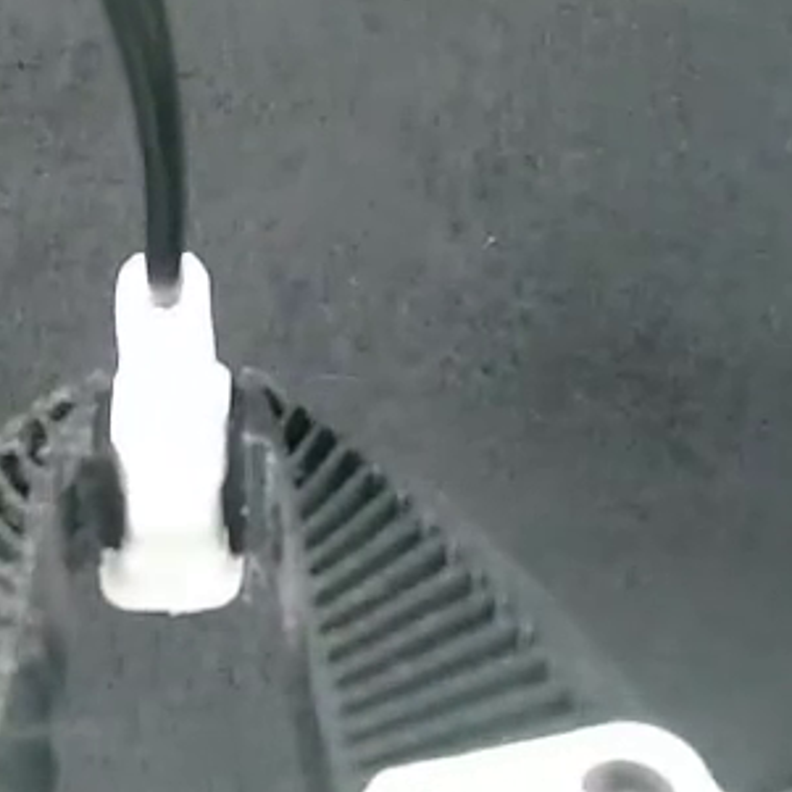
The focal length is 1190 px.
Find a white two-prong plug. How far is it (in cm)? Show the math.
Location: (172, 480)
Edge pixels: (171, 303), (171, 614)
Size in pixels = 614 - 303 = 311 px
Real size ~ 3.5 cm
Distance = focal length * real size / size in pixels = 1190 * 3.5 / 311 = 13.4 cm
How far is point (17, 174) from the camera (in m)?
0.23
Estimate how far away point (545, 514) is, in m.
0.20
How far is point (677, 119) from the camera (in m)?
0.22
